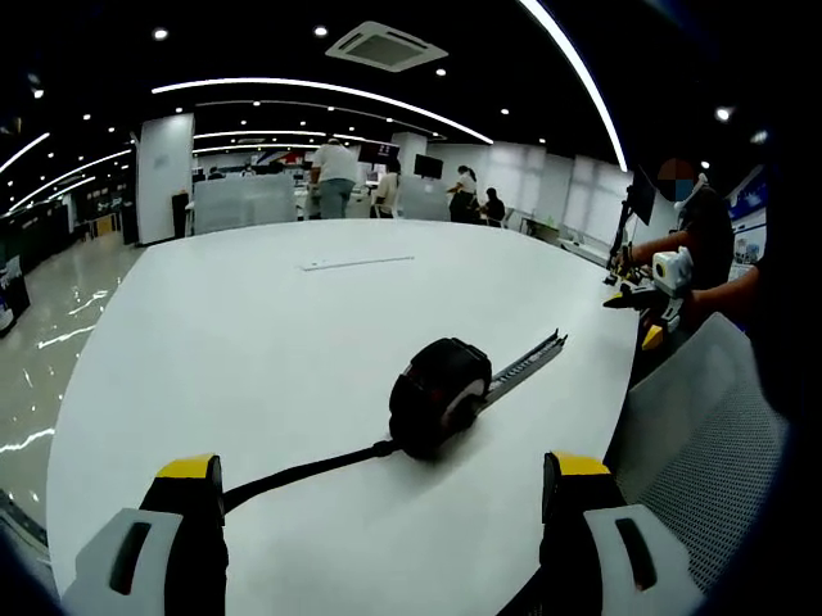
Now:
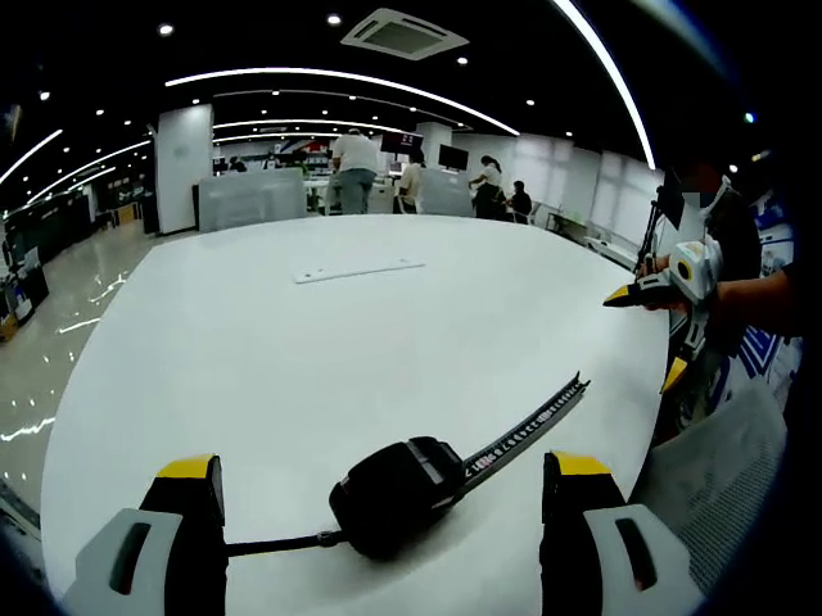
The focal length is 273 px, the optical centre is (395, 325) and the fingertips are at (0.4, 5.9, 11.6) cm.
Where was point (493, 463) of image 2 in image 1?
[498, 388]
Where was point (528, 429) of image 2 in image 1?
[522, 365]
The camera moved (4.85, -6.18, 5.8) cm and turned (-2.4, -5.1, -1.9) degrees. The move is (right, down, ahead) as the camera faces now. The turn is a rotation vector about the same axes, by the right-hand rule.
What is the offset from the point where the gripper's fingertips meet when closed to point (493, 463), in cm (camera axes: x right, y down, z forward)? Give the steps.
In image 1: (498, 388)
Lens distortion: too large to triangulate
Depth: about 20.9 cm
Right of the camera: about 8.7 cm
Down from the camera: about 12.3 cm
From the fingertips = (right, down, depth) - fingertips = (8.7, 12.3, 20.9) - (0.4, 5.9, 11.6) = (8.3, 6.4, 9.3) cm
Between the fingers? no
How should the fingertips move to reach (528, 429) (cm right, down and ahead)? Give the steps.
In image 1: (522, 365)
Lens distortion: too large to triangulate
Depth: about 24.8 cm
Right of the camera: about 14.0 cm
Down from the camera: about 11.0 cm
From the fingertips = (right, down, depth) - fingertips = (14.0, 11.0, 24.8) - (0.4, 5.9, 11.6) = (13.6, 5.1, 13.2) cm
Between the fingers? no
